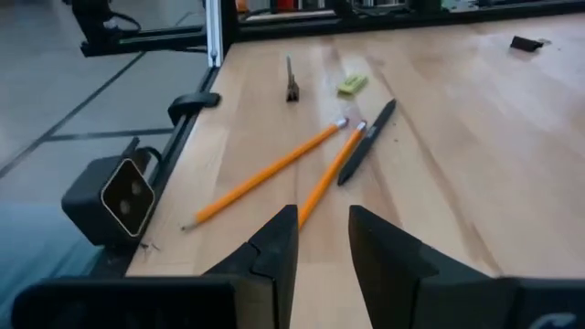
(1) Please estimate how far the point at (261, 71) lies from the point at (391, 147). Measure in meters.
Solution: Around 0.241 m.
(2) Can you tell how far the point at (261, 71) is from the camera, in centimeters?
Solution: It's 42.8 cm away.
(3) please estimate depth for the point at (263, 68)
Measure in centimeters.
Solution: I'd estimate 43.6 cm.
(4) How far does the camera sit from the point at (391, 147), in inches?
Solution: 10.6 in.
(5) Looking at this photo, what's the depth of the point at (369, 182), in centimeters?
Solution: 23.7 cm.
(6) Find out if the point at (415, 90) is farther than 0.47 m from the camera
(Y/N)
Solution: N.
